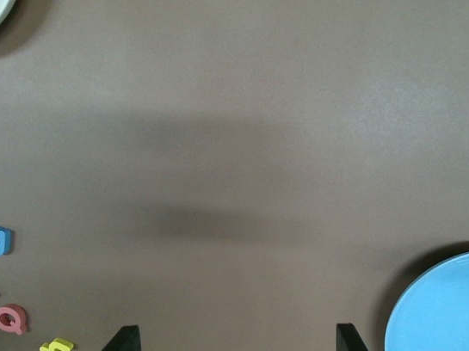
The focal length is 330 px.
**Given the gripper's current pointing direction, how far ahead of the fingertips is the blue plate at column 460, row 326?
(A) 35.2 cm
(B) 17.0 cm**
(B) 17.0 cm

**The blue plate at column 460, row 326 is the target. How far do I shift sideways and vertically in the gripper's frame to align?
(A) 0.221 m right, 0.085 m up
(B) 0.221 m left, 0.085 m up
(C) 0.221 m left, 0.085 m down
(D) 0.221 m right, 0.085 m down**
(D) 0.221 m right, 0.085 m down

